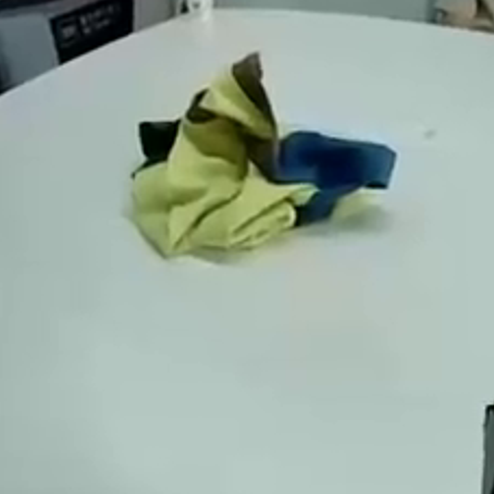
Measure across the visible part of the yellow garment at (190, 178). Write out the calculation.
Physical size ≈ 13.2 cm
Endpoints: (134, 203), (277, 140)
Size in pixels = √((277 − 134)² + (203 − 140)²) = 156 px
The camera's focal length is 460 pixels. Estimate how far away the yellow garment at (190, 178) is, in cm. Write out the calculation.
Depth = focal length × physical size ÷ size in pixels = 460 × 13.2 ÷ 156 = 38.9 cm
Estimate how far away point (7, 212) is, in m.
0.434
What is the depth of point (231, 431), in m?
0.224
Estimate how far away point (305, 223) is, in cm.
36.6
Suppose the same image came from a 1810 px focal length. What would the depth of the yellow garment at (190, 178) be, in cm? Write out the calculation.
Depth = focal length × physical size ÷ size in pixels = 1810 × 13.2 ÷ 156 = 153.2 cm
